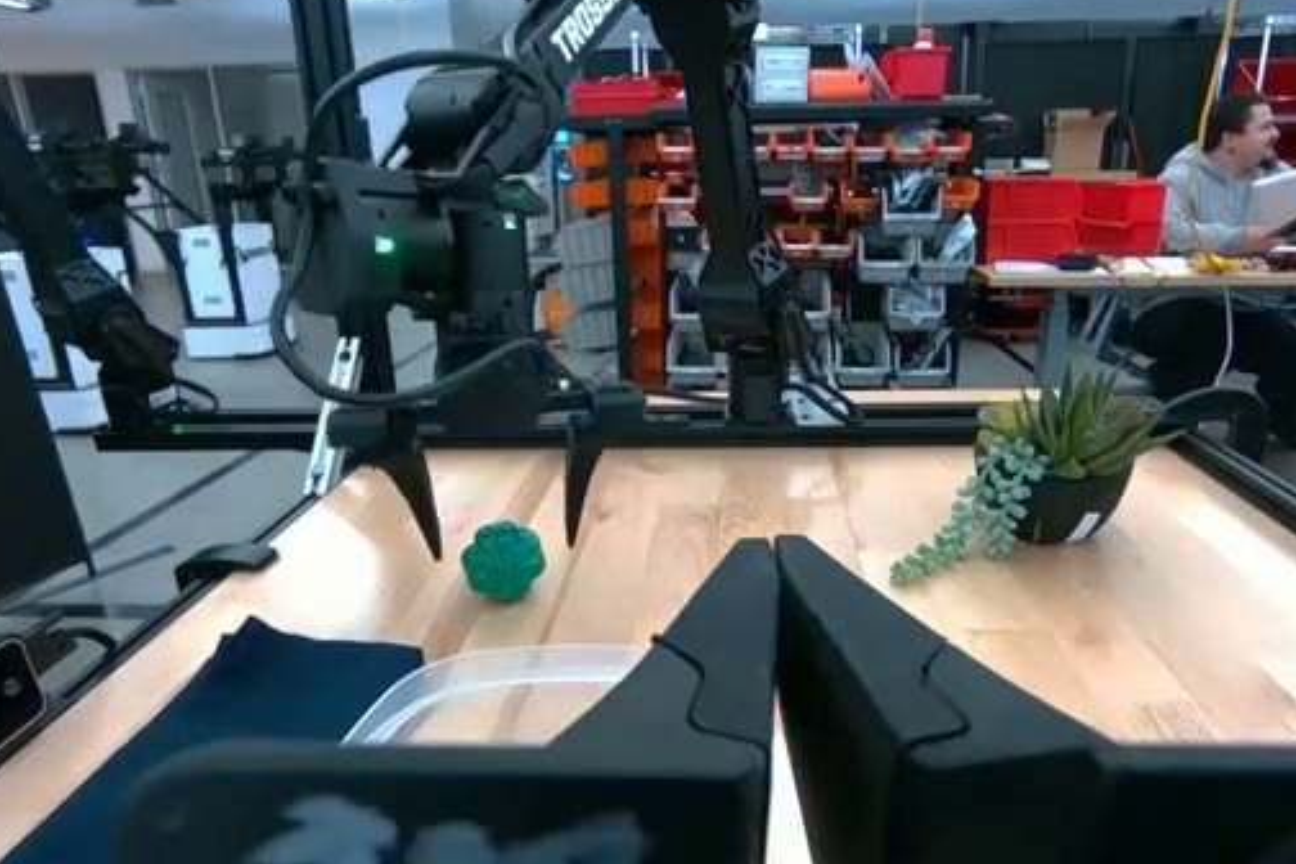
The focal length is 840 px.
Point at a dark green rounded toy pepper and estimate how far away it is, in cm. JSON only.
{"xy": [505, 561], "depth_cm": 47.3}
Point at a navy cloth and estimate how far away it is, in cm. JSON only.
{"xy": [286, 685], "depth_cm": 38.8}
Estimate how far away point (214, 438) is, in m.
0.73
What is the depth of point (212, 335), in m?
3.55
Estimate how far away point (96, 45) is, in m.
3.84
